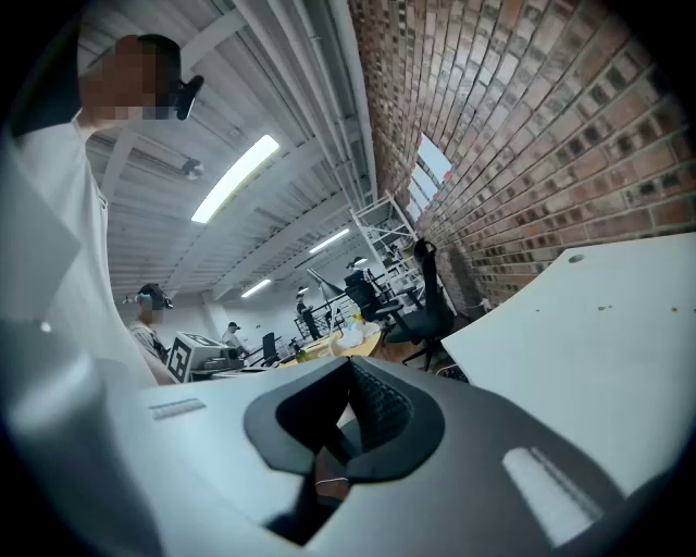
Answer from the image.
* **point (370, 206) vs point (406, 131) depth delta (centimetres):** 135
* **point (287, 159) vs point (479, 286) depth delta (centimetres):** 79
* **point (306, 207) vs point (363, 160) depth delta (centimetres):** 88
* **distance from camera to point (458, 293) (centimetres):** 164
